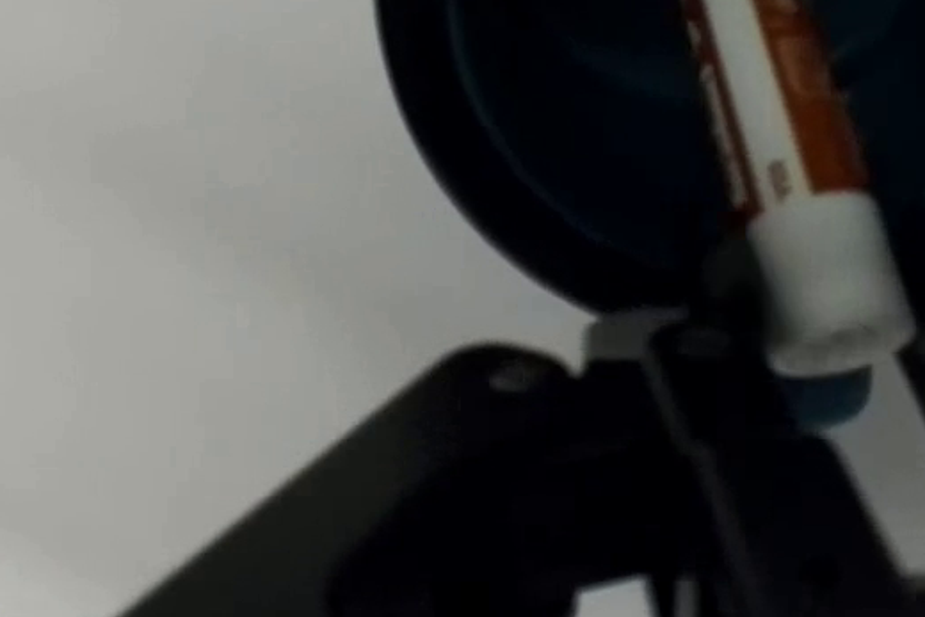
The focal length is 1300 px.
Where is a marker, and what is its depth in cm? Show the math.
Pixel: (744, 18)
Edge pixels: (704, 95), (829, 63)
Span in pixels = sqrt((829 - 704)^2 + (95 - 63)^2) = 129 px
Real span ≈ 1.6 cm
Distance from the camera = focal length * real span / span in pixels = 1300 * 1.6 / 129 = 16.1 cm
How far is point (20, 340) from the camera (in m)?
0.27
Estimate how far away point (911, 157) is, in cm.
19.0
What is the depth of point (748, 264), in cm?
15.1
